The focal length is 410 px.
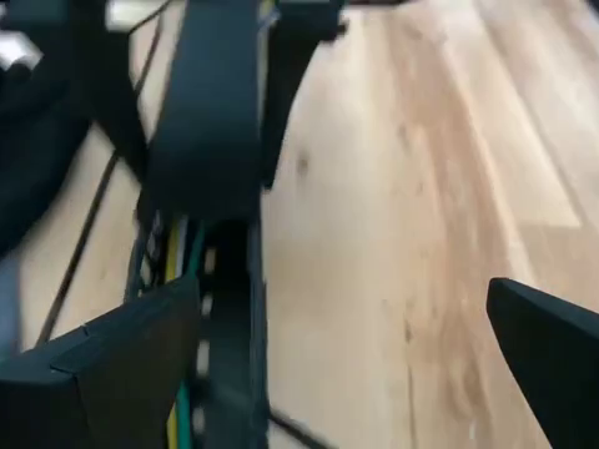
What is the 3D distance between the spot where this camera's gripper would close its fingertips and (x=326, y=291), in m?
0.09

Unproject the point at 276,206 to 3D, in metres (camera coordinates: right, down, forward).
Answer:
(-0.013, -0.010, 0.229)

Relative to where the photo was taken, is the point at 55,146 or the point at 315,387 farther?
the point at 55,146

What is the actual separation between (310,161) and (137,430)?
0.639 feet

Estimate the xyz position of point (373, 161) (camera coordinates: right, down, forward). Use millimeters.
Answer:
(47, -40, 254)

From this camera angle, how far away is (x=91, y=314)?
0.603ft

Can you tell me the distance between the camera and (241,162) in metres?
0.17

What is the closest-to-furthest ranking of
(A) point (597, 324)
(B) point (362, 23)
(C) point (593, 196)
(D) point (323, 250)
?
1. (A) point (597, 324)
2. (D) point (323, 250)
3. (C) point (593, 196)
4. (B) point (362, 23)

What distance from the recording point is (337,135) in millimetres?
266

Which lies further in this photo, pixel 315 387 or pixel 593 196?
pixel 593 196

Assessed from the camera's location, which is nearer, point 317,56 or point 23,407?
point 23,407

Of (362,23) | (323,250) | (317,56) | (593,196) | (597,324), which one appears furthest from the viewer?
(362,23)

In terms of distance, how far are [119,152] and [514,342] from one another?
0.517ft

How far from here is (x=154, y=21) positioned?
13.39 inches

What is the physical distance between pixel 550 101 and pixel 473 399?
0.25 meters

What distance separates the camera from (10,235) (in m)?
0.19

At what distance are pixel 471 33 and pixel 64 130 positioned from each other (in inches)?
13.59

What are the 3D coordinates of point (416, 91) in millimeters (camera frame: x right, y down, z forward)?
(88, -100, 301)

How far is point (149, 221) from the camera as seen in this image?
0.553 ft

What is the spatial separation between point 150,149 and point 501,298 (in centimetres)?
15.2

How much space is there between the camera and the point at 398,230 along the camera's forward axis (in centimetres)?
22.7

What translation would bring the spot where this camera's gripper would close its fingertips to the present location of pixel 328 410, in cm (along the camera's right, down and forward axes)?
(-0.2, 5.8, 5.8)

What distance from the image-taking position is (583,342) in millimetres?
72

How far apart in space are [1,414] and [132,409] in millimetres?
30

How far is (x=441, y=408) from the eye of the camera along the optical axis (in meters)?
0.17

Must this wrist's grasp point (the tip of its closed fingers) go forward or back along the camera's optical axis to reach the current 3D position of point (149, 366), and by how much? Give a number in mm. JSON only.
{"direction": "back", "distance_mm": 30}

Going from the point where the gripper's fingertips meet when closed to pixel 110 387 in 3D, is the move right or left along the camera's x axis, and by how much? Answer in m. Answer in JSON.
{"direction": "left", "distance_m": 0.045}
